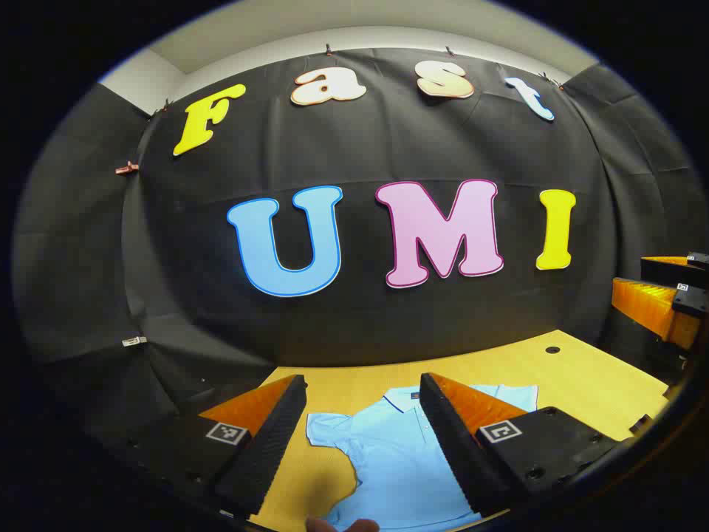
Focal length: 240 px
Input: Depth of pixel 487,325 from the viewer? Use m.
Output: Close to 0.659 m.
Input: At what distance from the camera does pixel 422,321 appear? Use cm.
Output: Depth: 67.4 cm.
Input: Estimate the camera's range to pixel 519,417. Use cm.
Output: That's 6.2 cm.
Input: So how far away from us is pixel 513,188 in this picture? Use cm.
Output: Approximately 57.3 cm.
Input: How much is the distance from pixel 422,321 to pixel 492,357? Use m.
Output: Best guess: 0.289 m.
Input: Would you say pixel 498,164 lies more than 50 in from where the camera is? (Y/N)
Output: N
